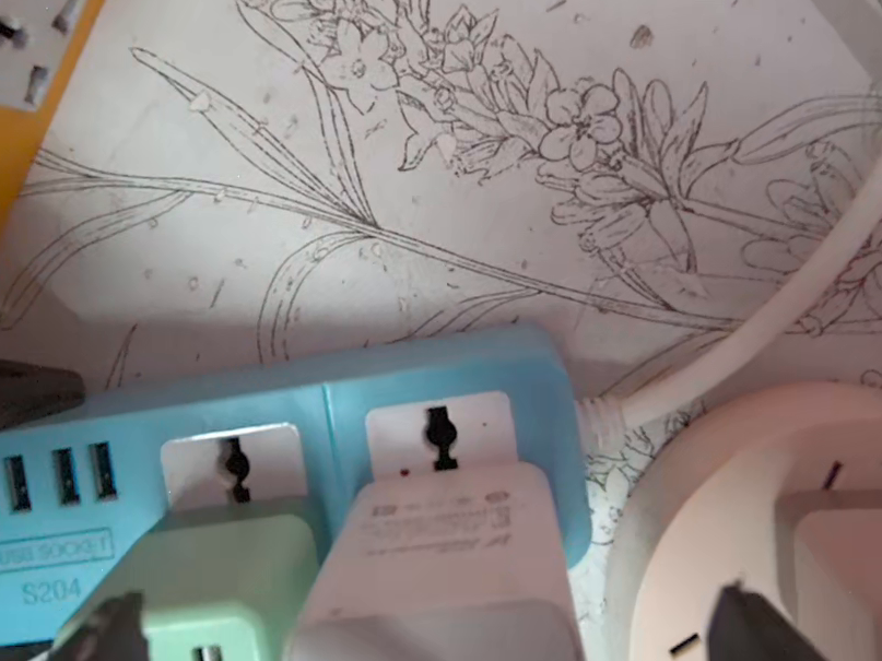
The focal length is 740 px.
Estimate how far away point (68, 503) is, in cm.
17.8
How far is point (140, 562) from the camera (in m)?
0.148
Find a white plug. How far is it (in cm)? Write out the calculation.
Pixel: (436, 660)
Edge pixels: (292, 640), (574, 612)
Apparent size = √((574 - 292)² + (640 - 612)²) = 283 px
True size ≈ 4.4 cm
Depth = focal length · true size / apparent size = 740 · 4.4 / 283 = 11.5 cm
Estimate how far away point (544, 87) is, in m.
0.198
